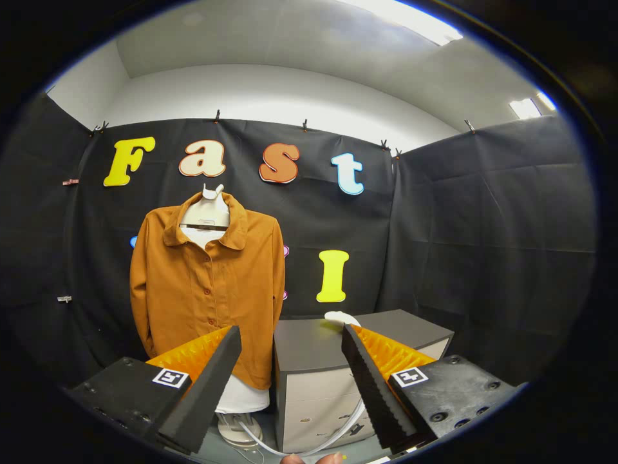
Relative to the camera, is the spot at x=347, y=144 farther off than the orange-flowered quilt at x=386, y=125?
I don't see any orange-flowered quilt in this image.
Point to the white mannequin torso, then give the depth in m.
x=206, y=215, 0.510m
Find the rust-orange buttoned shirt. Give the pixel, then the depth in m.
x=209, y=290, 0.471m
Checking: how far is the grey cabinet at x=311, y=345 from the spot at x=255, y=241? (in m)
They're about 0.350m apart.
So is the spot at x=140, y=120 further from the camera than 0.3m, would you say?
Yes
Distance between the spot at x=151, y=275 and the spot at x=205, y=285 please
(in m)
Close to 0.152m.
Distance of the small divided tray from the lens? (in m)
This photo doesn't show any small divided tray.
